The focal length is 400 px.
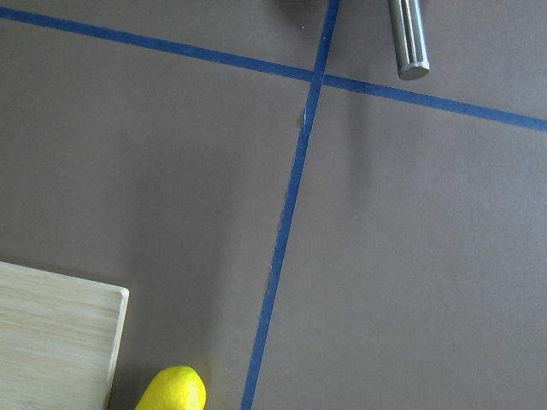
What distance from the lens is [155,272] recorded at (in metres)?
0.368

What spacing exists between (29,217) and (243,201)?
0.655 ft

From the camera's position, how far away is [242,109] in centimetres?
36.5

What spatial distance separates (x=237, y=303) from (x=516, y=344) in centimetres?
26.4

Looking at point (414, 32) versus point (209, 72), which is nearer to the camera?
point (414, 32)

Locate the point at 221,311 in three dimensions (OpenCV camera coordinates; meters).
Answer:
(-0.049, 0.100, 0.368)

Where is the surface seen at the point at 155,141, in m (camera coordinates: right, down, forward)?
(-0.110, -0.058, 0.366)

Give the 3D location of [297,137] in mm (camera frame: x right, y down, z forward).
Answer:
(21, -62, 365)

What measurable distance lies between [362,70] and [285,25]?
0.270ft

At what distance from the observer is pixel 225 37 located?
36.5cm

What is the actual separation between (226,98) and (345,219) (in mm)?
157

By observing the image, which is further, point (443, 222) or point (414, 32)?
point (443, 222)

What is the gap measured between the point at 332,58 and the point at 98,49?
0.217 metres

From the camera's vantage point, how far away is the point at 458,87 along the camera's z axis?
36.4 centimetres

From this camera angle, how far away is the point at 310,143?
1.199 ft

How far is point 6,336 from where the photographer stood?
360mm

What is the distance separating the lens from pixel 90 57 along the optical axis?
1.199ft

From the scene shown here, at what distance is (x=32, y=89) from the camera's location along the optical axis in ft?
1.201

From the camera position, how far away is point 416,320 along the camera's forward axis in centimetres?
36.8

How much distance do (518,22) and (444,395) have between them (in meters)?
0.354
